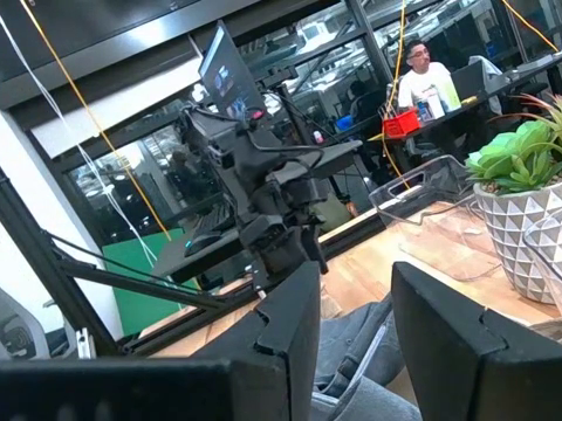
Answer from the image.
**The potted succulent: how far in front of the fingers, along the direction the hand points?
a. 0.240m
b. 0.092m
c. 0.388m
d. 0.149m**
a

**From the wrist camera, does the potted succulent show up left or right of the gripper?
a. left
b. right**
b

